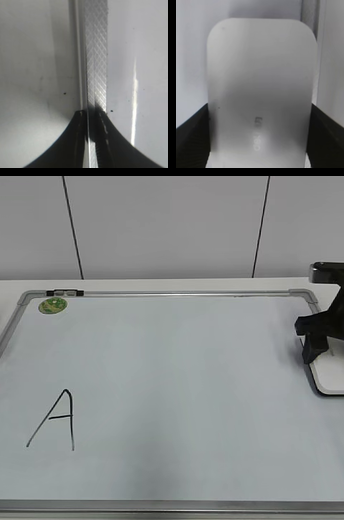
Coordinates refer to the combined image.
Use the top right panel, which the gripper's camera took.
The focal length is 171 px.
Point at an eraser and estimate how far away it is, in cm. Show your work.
Location: (260, 87)
Opposite edges: (208, 93), (311, 93)
Span in the image = 311 - 208 = 103 px
True span ≈ 5.8 cm
Depth = focal length · true span / span in the image = 171 · 5.8 / 103 = 9.6 cm
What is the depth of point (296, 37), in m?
0.090
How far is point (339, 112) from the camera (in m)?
0.159
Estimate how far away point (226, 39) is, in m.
0.090
